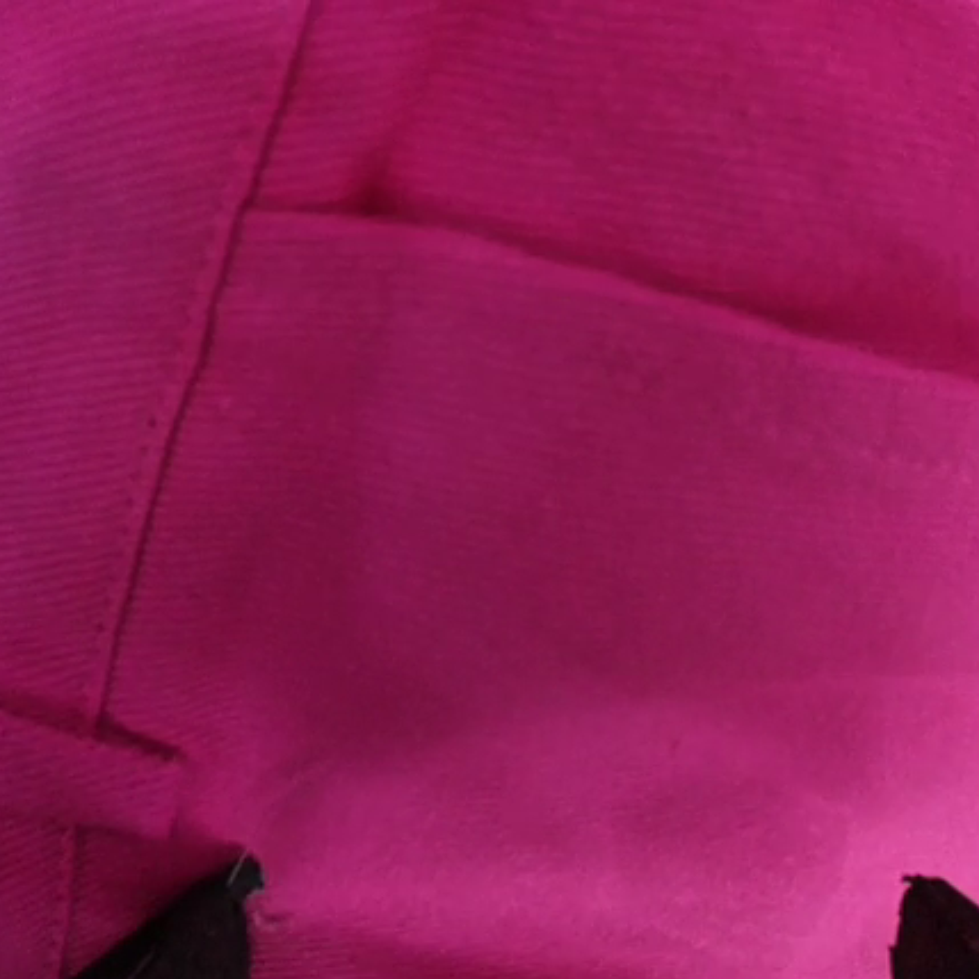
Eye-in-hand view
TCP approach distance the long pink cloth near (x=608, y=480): 2.4 cm
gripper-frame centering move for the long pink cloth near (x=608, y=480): right: 0.4 cm / up: 5.3 cm
